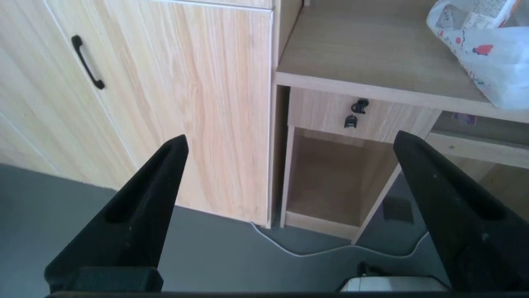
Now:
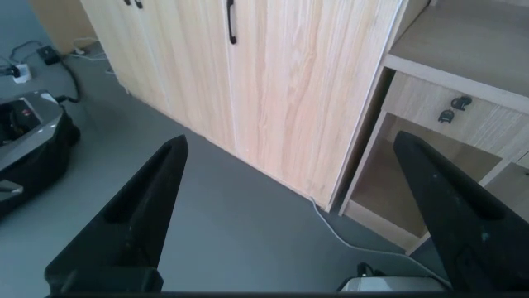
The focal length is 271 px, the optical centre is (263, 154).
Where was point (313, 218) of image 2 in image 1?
[258, 239]
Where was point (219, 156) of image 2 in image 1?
hidden
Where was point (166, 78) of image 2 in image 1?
[35, 137]
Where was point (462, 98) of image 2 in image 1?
[359, 102]
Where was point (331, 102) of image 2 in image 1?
[235, 129]
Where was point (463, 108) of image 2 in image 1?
[363, 111]
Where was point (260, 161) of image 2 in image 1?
[183, 199]
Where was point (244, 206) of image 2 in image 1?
[179, 254]
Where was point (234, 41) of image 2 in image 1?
[101, 86]
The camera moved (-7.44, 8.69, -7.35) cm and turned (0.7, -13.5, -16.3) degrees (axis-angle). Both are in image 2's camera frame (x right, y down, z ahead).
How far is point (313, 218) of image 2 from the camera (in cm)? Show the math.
Match in image 1: (258, 239)
Lens distortion: small
Corrected for the turn = (258, 239) rotated by (-0.7, 13.5, 16.3) degrees = (297, 248)
Disparity in y = 248 - 218 = 30 px
Pixels from centre = 248 - 154 = 94 px
Depth = (focal length * move down - pixels from centre * move ahead) / disparity = (271 * 8.69 - 94 * (-7.35)) / 30 = (2354.99 - (-690.9)) / 30 = 3045.89 / 30 = 101.5 cm
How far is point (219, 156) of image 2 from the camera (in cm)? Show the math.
Match in image 1: hidden, so can't triangulate
Estimated depth: about 116.5 cm
